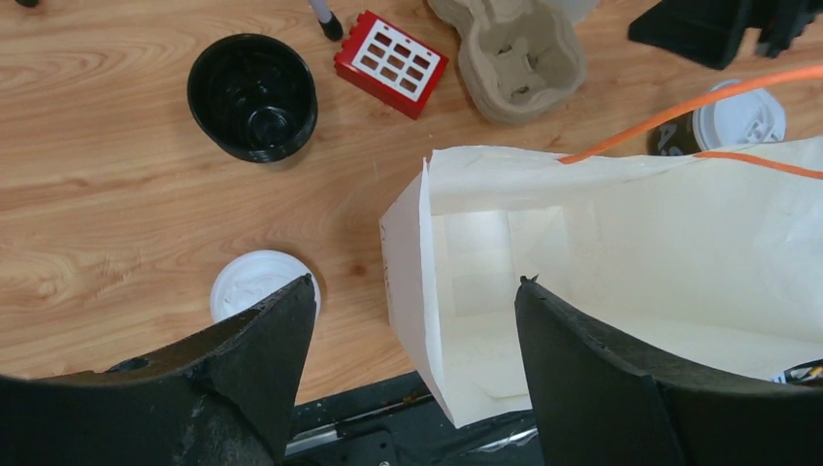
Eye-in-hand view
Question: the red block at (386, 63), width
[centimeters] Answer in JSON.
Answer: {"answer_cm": 6.9}

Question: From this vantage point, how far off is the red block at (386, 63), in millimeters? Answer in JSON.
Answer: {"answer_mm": 414}

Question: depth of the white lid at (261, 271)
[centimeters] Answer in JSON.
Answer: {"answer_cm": 38.4}

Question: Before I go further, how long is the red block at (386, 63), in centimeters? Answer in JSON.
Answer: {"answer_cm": 9.6}

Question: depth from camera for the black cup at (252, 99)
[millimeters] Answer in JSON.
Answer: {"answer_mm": 371}

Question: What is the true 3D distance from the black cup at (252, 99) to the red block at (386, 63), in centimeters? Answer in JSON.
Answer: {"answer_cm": 13.3}

